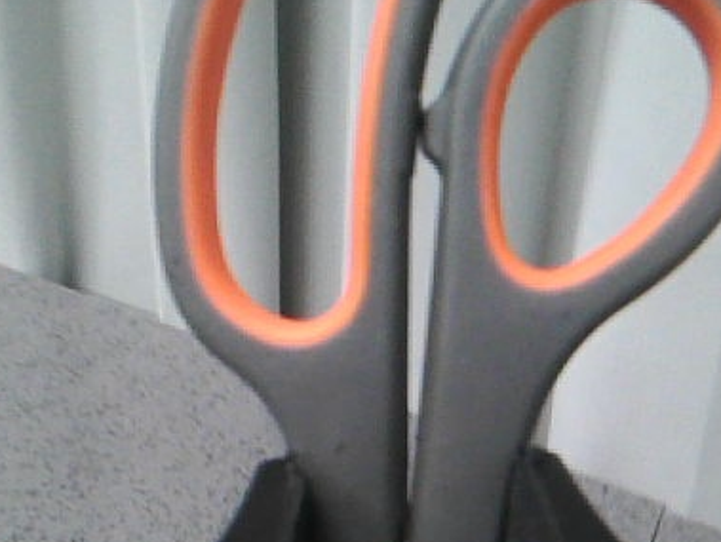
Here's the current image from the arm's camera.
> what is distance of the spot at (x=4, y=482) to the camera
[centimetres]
41.6
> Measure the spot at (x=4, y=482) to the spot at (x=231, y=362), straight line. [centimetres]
33.9
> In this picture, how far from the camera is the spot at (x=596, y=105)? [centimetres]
40.1
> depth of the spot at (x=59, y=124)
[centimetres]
56.5
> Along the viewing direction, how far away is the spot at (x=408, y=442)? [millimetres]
115
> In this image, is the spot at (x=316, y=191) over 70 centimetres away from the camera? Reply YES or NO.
NO
